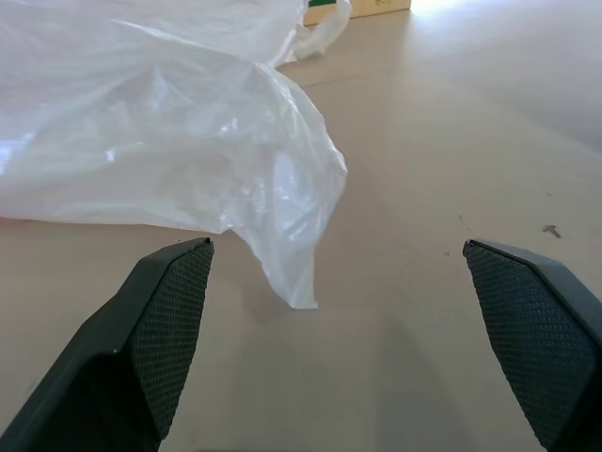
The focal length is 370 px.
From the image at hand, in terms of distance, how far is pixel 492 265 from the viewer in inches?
3.49

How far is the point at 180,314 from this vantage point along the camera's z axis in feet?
0.257

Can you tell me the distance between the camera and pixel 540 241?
146mm

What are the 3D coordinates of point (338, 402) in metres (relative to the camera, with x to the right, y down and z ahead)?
(0.010, 0.047, 0.100)

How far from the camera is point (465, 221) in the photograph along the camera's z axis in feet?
0.510

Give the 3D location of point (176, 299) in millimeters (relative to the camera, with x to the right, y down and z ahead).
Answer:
(-26, 15, 77)

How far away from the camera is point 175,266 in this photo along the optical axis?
0.078m

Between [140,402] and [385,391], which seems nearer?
[140,402]

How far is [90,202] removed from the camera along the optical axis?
13.9cm

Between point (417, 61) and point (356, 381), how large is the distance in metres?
0.290

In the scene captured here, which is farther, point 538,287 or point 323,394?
point 323,394

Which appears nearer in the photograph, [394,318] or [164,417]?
[164,417]

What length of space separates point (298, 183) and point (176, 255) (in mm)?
48

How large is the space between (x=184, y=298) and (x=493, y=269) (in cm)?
7.2

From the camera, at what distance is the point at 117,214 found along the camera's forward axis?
0.460 feet

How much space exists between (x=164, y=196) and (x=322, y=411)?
0.092 m

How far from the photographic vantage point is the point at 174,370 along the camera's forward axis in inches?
2.92

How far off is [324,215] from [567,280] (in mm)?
66

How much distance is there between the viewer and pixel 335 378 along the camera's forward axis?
105 millimetres

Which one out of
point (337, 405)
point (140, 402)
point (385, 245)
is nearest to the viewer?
point (140, 402)

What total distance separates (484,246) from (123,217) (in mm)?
123

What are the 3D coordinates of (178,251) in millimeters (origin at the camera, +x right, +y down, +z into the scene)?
(-28, 5, 86)

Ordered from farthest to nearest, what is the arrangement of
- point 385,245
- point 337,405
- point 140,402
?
point 385,245 → point 337,405 → point 140,402
